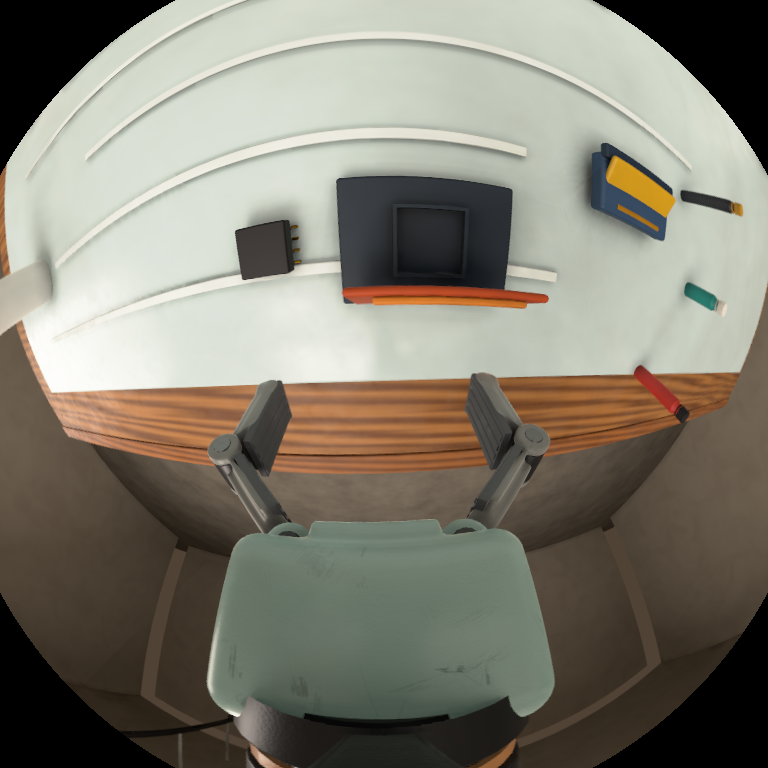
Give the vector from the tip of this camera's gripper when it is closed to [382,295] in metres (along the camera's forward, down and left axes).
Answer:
(0.010, -0.057, -0.003)

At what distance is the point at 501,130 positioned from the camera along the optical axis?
0.489 ft

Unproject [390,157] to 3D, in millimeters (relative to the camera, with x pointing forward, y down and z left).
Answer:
(173, -201, -6)

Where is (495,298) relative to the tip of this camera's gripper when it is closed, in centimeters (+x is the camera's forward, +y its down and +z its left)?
(1.1, -5.9, -7.3)

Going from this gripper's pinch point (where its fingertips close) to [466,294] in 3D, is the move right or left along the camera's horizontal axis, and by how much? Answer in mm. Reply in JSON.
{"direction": "right", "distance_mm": 53}

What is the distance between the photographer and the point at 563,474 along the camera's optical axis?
2.002 metres

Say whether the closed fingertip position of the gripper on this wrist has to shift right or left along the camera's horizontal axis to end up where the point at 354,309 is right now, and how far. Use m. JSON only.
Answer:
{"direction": "left", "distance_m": 0.026}

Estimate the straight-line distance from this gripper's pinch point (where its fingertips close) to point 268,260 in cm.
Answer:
16.6

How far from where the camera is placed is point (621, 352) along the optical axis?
288 mm

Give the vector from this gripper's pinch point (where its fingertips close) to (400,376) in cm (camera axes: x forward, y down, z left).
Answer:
(16.9, -1.4, -2.3)

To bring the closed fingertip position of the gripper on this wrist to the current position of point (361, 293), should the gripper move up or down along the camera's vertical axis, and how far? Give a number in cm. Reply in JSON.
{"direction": "up", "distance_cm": 5.7}

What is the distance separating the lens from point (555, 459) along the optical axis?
72.55 inches

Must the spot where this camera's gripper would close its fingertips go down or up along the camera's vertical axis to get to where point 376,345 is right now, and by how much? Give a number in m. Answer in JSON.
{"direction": "up", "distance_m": 0.047}

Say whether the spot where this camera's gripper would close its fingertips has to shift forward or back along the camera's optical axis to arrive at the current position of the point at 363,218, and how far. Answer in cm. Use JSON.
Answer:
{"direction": "forward", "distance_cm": 5.9}

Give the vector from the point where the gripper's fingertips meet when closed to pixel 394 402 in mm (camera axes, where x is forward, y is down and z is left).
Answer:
(226, 20, -18)

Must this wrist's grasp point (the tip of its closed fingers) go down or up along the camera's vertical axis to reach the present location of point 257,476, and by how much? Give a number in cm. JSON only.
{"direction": "down", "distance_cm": 2.6}

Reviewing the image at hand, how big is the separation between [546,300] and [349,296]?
127 mm

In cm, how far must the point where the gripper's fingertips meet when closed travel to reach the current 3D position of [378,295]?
5.7
